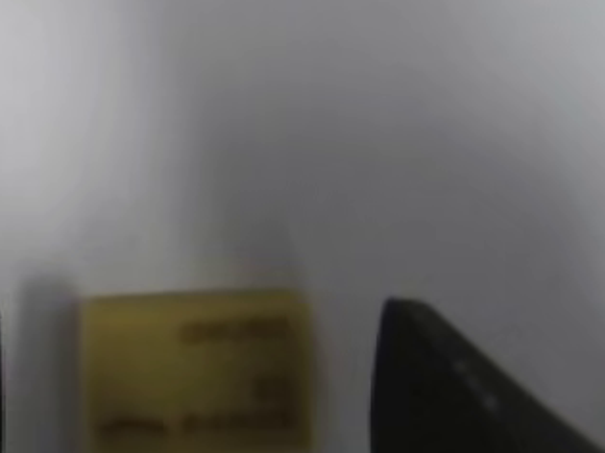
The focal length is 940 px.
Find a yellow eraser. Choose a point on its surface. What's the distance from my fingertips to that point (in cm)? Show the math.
Where the fingertips would meet: pixel (184, 393), depth ≈ 12.0 cm
Yellow eraser: pixel (191, 375), depth ≈ 13.8 cm
Forward = object depth - fingertip depth = 13.8 - 12.0 = 1.8 cm
Right of the fingertips ≈ 0.1 cm
Down from the fingertips ≈ 0.3 cm
Distance = sqrt(forward^2 + right^2 + down^2) = sqrt(1.8^2 + 0.1^2 + 0.3^2) = 1.8 cm
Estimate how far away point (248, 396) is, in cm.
13.8
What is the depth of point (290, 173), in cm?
14.5
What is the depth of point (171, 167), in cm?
14.5
